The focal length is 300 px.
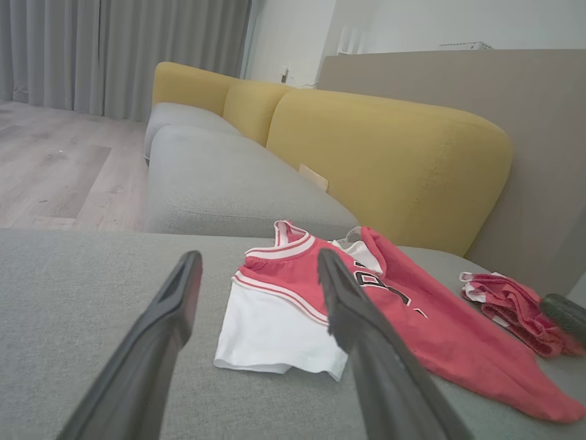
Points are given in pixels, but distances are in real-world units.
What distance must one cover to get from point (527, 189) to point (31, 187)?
1.832 meters

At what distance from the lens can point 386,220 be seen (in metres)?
0.866

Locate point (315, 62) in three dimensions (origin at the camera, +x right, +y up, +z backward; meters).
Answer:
(0.140, 1.002, -1.952)

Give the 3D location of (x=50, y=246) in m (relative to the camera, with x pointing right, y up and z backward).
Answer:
(-0.298, -0.032, -0.330)

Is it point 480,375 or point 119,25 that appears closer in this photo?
point 480,375

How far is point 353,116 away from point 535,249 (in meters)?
0.646

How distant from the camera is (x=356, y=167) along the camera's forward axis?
1000 mm

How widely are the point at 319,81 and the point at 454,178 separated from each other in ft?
4.483

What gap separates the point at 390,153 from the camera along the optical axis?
88.3 centimetres

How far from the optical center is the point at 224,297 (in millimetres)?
320

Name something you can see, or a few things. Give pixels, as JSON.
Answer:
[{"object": "jersey", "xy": [398, 318]}]

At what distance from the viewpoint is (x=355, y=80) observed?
1575 millimetres

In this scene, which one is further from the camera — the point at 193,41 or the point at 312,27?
the point at 193,41

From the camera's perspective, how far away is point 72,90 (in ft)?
9.609

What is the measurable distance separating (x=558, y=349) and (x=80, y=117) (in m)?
3.627

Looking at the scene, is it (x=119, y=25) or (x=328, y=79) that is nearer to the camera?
(x=328, y=79)

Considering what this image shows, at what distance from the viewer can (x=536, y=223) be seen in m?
0.825

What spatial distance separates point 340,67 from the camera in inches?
67.27
